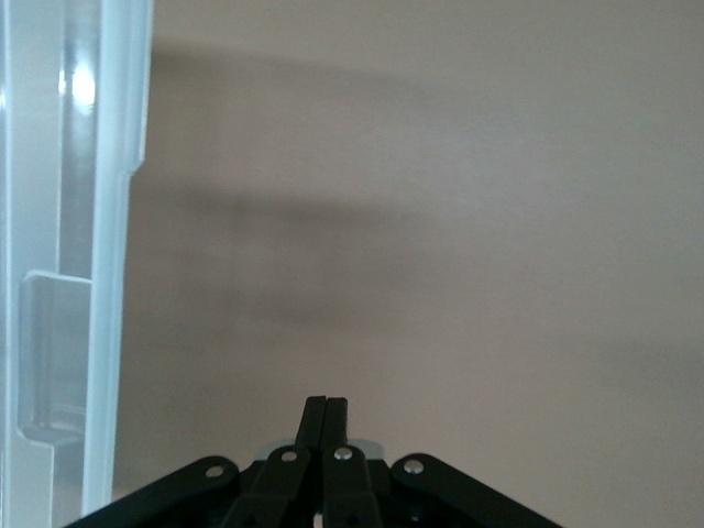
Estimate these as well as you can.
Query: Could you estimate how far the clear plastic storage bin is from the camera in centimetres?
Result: approx. 17.9 cm
